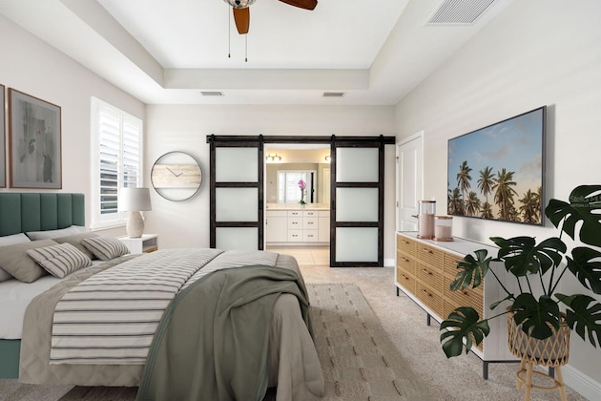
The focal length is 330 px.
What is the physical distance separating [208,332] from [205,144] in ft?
13.0

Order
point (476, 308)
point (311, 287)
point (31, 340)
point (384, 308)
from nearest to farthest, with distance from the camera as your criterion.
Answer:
point (31, 340), point (476, 308), point (384, 308), point (311, 287)

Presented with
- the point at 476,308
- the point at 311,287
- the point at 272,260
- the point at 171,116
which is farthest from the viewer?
the point at 171,116

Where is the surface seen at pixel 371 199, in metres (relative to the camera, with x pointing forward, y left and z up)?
(5.35, -1.16, 0.02)

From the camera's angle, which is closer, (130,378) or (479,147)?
(130,378)

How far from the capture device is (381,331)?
2832 millimetres

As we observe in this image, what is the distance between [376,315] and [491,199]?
59.3 inches

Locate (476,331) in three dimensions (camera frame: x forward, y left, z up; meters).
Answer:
(1.69, -0.91, -0.68)

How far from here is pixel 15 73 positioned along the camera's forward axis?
8.96 feet

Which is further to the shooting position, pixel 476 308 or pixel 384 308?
pixel 384 308

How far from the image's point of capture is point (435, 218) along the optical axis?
3.10m

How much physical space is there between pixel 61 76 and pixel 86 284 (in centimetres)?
247

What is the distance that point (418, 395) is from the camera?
193 centimetres

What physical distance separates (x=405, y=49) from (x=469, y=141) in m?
1.12

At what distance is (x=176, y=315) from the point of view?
1797 millimetres

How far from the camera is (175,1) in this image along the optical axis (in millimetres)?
2942

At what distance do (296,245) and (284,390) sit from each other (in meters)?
5.56

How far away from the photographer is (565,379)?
204 centimetres

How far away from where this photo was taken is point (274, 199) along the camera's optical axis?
7.69m

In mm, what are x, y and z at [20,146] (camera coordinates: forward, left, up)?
(2751, 2360, 454)

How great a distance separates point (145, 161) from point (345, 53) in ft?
11.3

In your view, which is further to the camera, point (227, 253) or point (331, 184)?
point (331, 184)

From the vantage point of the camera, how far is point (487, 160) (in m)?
2.77
